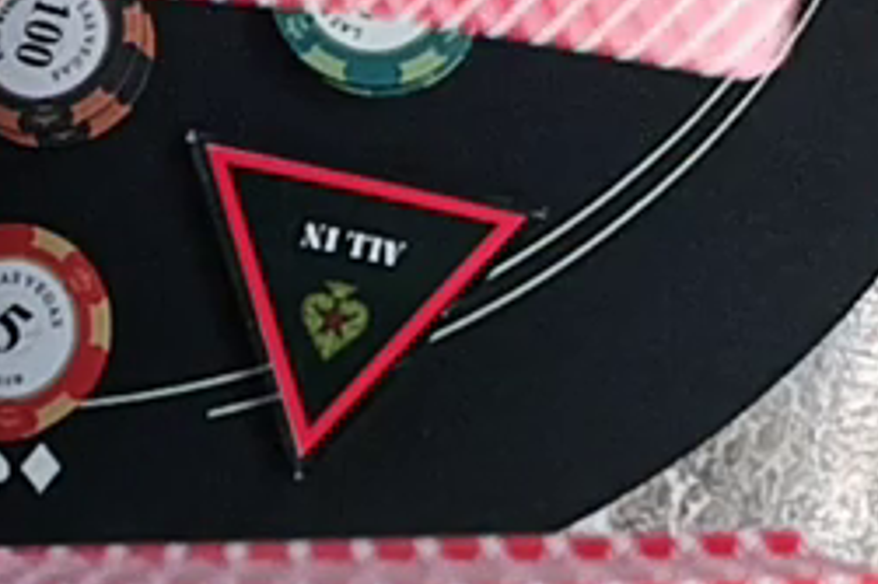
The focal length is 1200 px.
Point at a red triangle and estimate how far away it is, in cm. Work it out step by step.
Location: (309, 428)
Edges: (294, 455), (359, 176)
Span in pixels = √((359 - 294)² + (455 - 176)²) = 286 px
True span ≈ 5.3 cm
Depth = focal length × true span / span in pixels = 1200 × 5.3 / 286 = 22.2 cm
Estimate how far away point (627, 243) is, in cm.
22.9
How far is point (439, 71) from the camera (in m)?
0.219
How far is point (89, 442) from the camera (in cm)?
23.3
